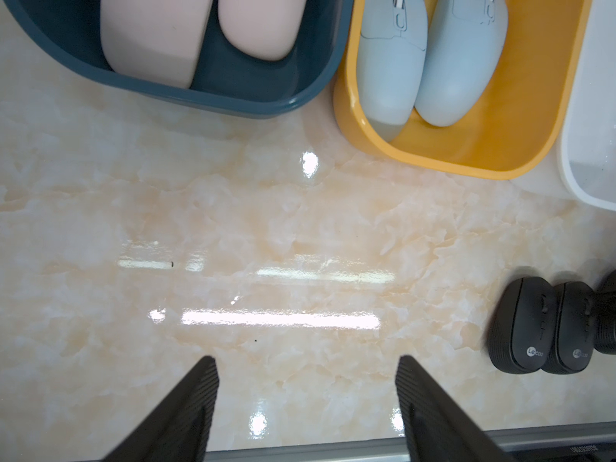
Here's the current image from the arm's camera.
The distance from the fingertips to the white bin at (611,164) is 377 millimetres.
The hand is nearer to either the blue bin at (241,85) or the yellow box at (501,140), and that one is the blue bin.
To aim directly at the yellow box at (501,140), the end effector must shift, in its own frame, up.
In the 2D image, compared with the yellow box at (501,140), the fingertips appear lower.
